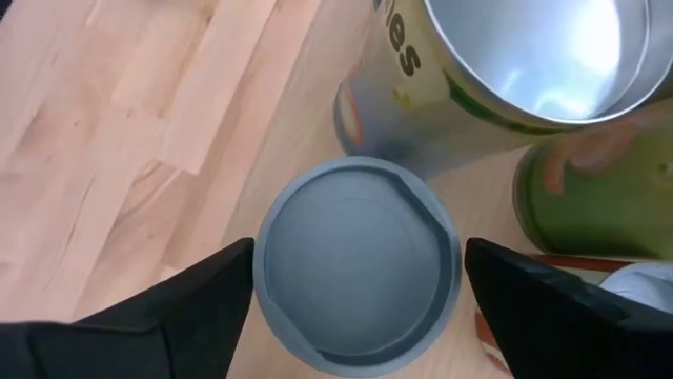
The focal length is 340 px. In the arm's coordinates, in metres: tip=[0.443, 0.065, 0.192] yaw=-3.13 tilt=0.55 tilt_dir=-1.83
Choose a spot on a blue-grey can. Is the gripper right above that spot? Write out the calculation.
Blue-grey can: pixel (358, 264)
Going straight down, the gripper lands at: (365, 250)
Gap right in the picture: about -0.002 m
Gap up in the picture: about -0.005 m
Picture right, in the arm's axes = (cos(yaw), sin(yaw)) = (cos(-3.13), sin(-3.13)) = (-1.000, -0.012)
Picture up, in the arm's axes = (-sin(yaw), cos(yaw)) = (0.012, -1.000)
Move = gap right * picture right + gap up * picture up = -0.002 * (-1.000, -0.012) + (-0.005) * (0.012, -1.000) = (0.002, 0.005) m
Goal = tip + move = (0.443, 0.065) + (0.002, 0.005) = (0.445, 0.070) m
Length of the move = sqrt(0.002^2 + 0.005^2) = 0.005 m
Lined up (within 0.02 m)? 0.005 < 0.02, so yes
